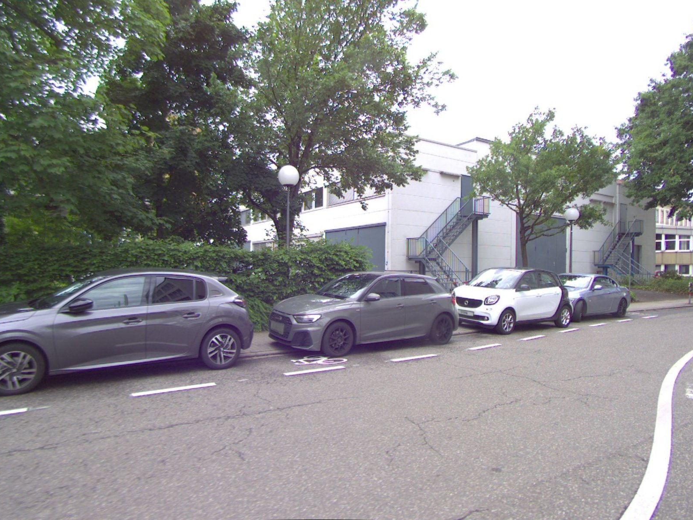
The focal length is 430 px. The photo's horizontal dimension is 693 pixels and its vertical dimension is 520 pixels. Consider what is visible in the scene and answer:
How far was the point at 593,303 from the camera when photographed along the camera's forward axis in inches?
540

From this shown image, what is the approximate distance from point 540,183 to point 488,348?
457 inches

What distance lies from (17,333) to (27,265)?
3302 mm

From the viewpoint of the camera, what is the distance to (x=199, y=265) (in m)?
9.14

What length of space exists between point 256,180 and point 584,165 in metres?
15.3

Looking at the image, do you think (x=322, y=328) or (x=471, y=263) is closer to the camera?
(x=322, y=328)

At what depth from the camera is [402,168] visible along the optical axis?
12.5 meters

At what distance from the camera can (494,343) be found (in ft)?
28.4

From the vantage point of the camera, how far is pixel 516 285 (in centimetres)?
1073

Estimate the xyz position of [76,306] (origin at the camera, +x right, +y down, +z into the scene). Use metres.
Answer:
(-3.43, 0.57, 5.24)

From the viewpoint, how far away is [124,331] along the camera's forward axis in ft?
18.0

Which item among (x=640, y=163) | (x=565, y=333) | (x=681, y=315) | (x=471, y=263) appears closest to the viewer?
(x=565, y=333)

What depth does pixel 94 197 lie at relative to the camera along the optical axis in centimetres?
888

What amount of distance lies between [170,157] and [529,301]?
945 centimetres

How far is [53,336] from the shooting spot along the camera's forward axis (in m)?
5.06

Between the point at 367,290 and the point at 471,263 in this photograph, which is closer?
the point at 367,290

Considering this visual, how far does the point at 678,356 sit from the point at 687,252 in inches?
1932

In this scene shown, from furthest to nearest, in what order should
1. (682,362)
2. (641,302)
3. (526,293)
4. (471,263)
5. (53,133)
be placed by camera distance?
(471,263), (641,302), (526,293), (682,362), (53,133)

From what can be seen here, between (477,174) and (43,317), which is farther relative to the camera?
(477,174)

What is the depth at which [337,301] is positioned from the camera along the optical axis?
749 cm

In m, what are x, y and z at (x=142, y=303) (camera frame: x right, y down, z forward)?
(-2.81, 0.57, 5.71)

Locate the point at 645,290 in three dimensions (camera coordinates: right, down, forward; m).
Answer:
(16.48, 1.64, 24.53)

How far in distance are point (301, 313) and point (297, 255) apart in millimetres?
3185
